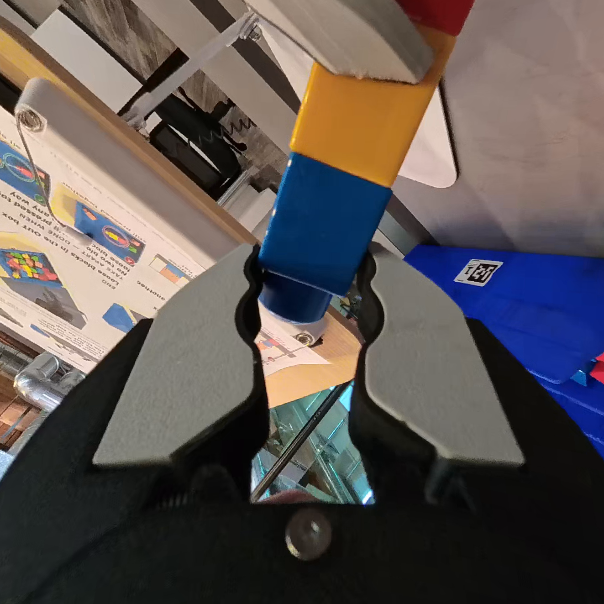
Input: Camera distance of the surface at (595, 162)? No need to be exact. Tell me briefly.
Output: It's about 8 in away.
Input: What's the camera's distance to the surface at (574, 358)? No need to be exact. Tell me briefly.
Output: Roughly 8 in.
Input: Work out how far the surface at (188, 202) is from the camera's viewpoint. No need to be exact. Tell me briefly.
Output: Its depth is about 8 in.
